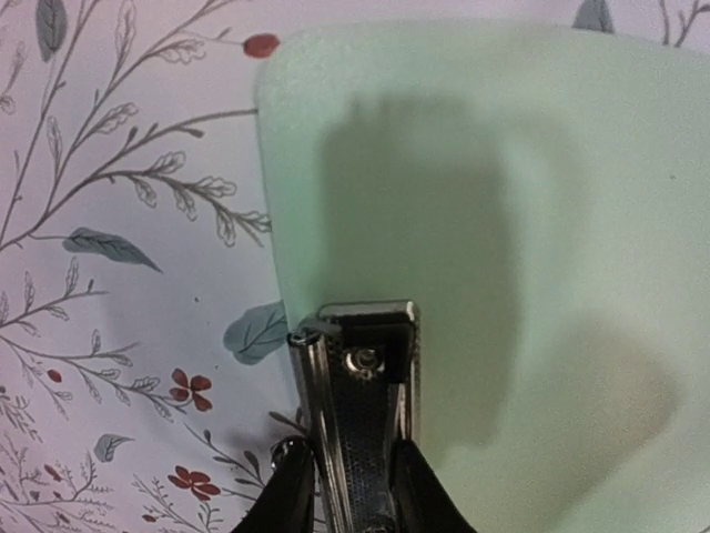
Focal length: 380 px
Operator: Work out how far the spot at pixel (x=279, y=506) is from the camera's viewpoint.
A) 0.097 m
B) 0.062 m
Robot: B
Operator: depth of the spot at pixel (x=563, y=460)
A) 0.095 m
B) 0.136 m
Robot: A
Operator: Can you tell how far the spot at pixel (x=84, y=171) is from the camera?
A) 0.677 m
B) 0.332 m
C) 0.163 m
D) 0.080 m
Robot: D
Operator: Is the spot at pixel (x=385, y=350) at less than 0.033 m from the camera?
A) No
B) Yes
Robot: A
